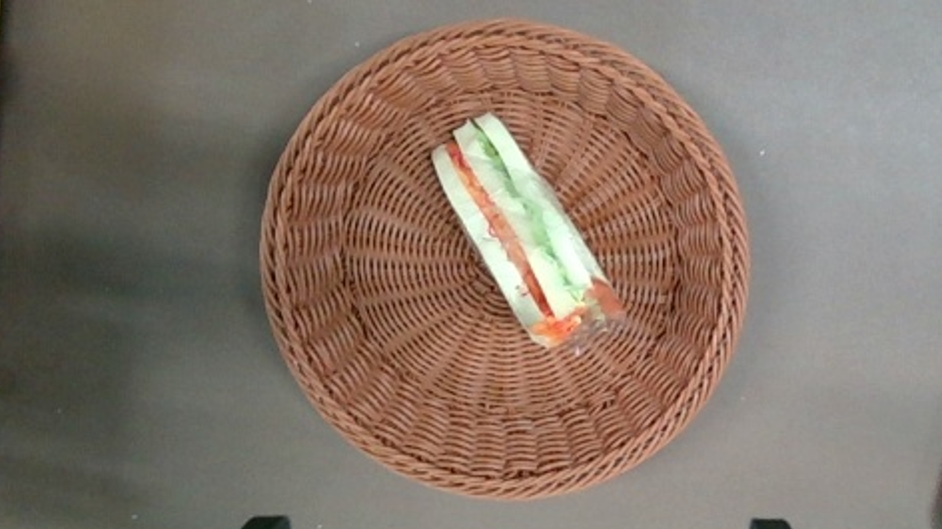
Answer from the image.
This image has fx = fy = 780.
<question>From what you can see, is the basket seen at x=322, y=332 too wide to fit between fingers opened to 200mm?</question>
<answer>yes</answer>
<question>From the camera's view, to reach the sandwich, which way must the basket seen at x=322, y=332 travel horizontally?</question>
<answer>right</answer>
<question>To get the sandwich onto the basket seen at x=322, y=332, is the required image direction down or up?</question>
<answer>down</answer>
